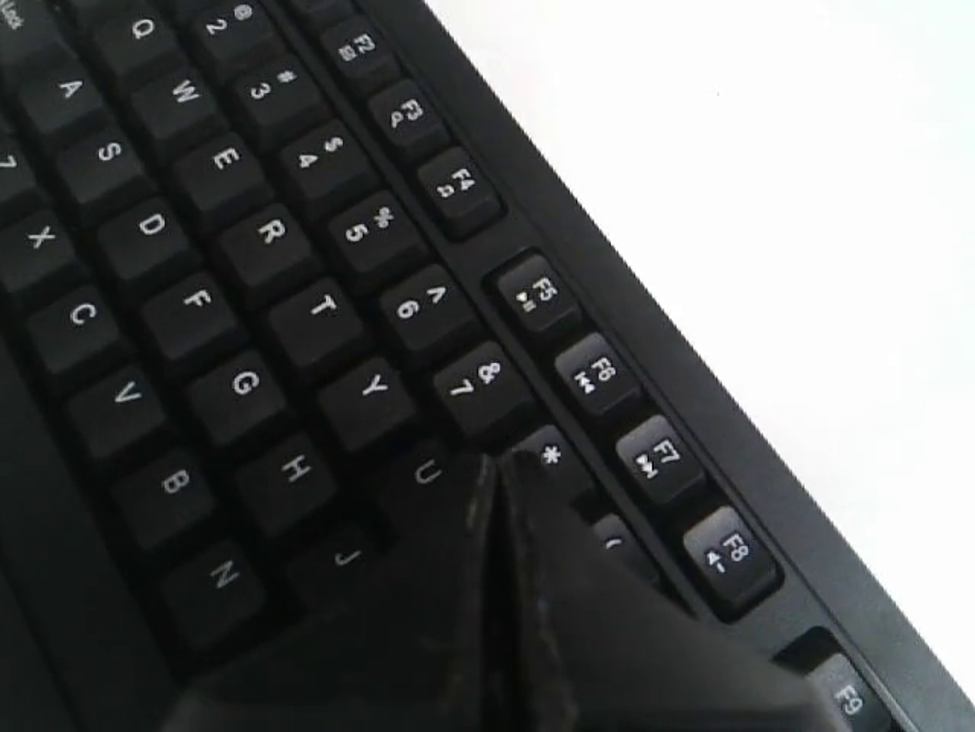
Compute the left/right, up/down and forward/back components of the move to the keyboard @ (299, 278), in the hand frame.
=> 3.7 centimeters left, 3.4 centimeters up and 3.9 centimeters forward in the hand's frame.
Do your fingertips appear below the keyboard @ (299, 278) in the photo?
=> Yes.
